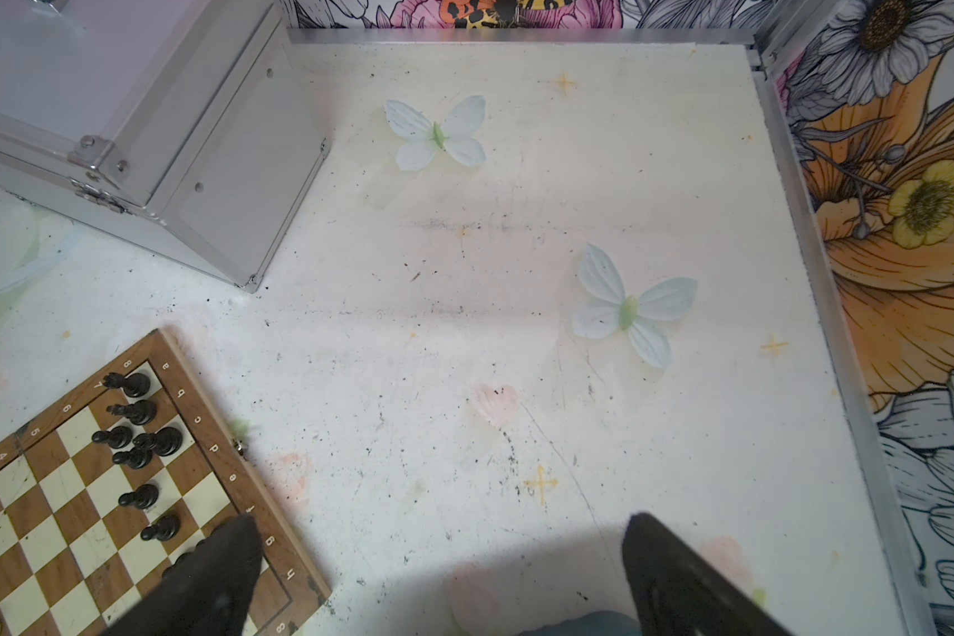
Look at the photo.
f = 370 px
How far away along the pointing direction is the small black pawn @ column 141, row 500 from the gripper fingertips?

12.4 cm

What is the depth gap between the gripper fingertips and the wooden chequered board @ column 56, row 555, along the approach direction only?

10.7 cm

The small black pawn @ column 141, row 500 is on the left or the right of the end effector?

left

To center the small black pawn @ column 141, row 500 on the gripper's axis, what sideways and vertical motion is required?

left by 21.0 cm, down by 13.8 cm

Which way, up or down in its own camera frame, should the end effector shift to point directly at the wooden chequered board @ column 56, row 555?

down

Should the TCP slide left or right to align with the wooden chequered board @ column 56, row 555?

left

